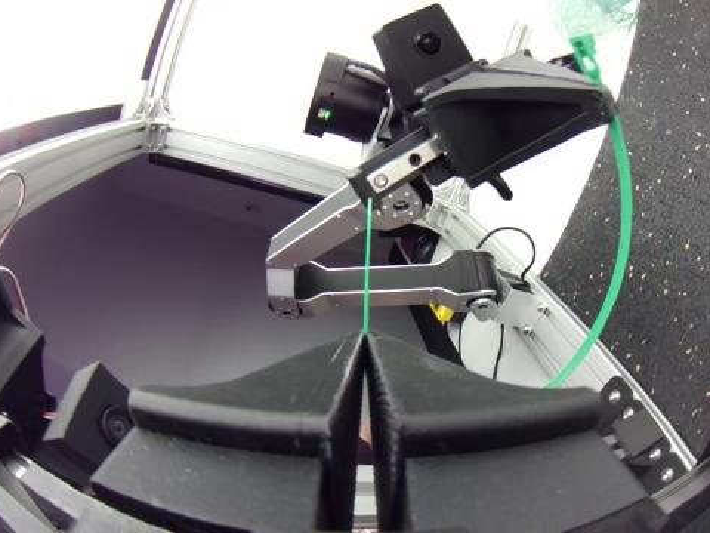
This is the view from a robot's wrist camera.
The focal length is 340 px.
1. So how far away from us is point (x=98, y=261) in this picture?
1.548m
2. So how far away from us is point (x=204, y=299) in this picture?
1.725m
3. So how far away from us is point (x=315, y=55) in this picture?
0.613m
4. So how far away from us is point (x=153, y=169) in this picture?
2.508m
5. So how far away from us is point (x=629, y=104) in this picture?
0.318m
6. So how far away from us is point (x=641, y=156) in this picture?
0.303m
